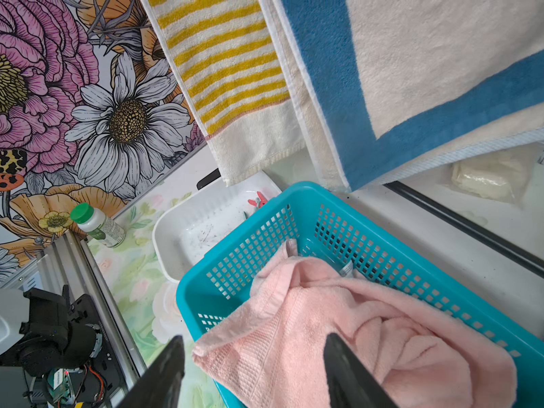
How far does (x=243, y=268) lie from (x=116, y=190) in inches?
17.41

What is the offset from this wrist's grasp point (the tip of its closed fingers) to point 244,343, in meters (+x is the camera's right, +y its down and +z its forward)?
(-0.026, 0.098, 0.167)

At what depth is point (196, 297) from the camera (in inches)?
12.34

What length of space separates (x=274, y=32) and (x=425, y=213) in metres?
0.38

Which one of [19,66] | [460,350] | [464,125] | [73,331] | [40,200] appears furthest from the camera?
[40,200]

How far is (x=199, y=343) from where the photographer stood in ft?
0.77

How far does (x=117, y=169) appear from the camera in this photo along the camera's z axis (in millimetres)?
557

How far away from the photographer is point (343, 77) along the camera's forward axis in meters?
0.26

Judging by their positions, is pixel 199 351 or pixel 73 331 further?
pixel 73 331

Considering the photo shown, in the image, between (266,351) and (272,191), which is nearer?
(266,351)

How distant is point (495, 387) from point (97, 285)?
24.21 inches

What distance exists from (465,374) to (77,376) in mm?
527

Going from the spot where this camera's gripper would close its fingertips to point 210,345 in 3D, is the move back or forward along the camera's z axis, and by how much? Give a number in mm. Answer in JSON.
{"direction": "forward", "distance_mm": 136}

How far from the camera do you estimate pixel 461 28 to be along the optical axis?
226 mm

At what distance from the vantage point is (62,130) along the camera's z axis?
447mm

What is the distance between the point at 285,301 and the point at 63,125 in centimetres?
54.6

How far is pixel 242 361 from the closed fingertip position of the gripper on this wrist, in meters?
0.19

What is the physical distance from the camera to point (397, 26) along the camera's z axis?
0.752 ft

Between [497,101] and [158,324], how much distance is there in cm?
54.1

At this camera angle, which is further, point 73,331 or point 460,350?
point 73,331

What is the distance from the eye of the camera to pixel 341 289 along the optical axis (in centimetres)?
29.1

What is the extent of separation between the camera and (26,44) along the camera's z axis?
36.7cm

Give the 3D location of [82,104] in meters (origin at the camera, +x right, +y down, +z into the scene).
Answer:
(-0.397, -0.194, 0.454)

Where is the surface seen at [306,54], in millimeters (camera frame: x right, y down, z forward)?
(34, -141, 243)

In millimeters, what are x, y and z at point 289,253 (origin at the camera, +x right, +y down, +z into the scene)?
(30, 83, 405)

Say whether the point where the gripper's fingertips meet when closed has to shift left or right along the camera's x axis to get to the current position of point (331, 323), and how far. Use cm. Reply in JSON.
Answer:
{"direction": "right", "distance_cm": 7.6}

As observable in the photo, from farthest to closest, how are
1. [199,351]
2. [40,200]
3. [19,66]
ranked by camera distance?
[40,200], [19,66], [199,351]
